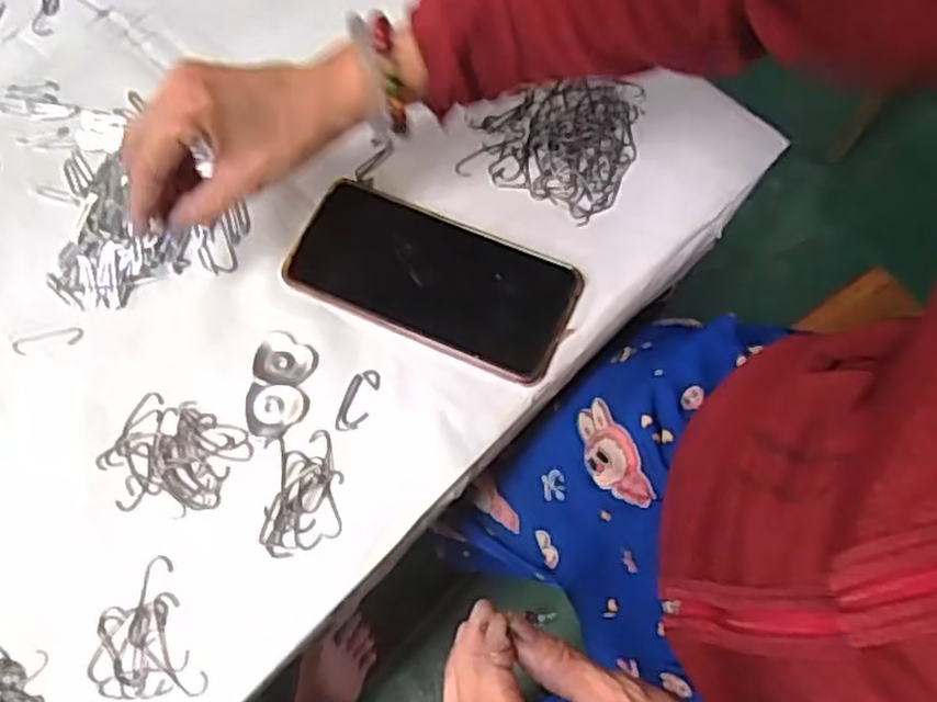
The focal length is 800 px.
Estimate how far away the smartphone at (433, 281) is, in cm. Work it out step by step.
Edge pixels: (307, 226), (564, 332)
Actual span across the line of sight ≈ 16.9 cm
Apparent span = √((564 - 307)² + (332 - 226)²) = 278 px
Distance = focal length × actual span / apparent span = 800 × 16.9 / 278 = 48.6 cm
